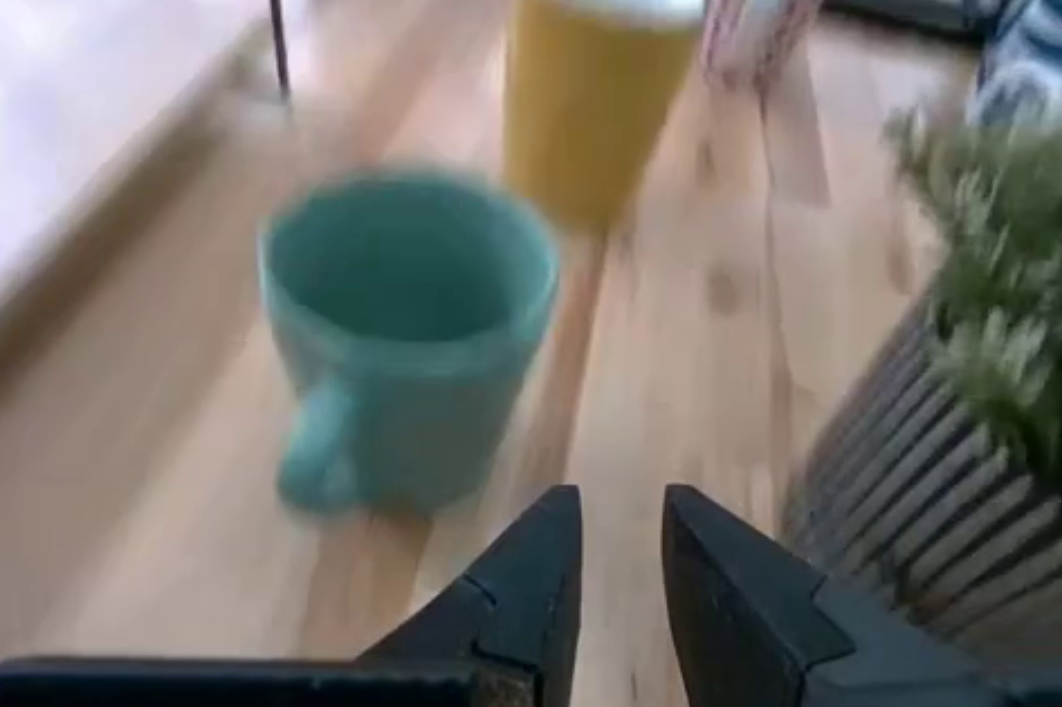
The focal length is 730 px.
- Considering only the vertical axis of the image, is the handle down or up from the teal mug?
(A) up (B) down
- (B) down
- which way would the handle have to go, left or right, to be in the middle of the frame horizontally?
(A) right (B) left
- (A) right
- Check this for me: is the teal mug narrower than 44 millimeters?
(A) Yes (B) No
- (B) No
